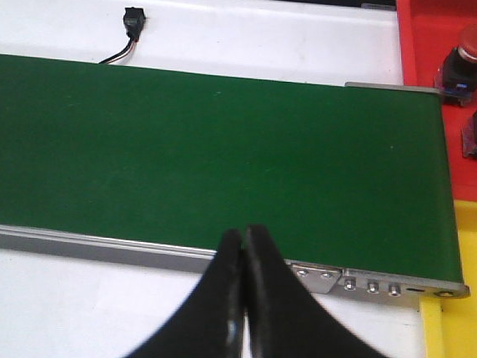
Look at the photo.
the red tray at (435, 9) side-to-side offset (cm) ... 21 right
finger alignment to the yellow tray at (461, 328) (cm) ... 16 right, then 16 down
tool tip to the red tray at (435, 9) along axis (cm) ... 37
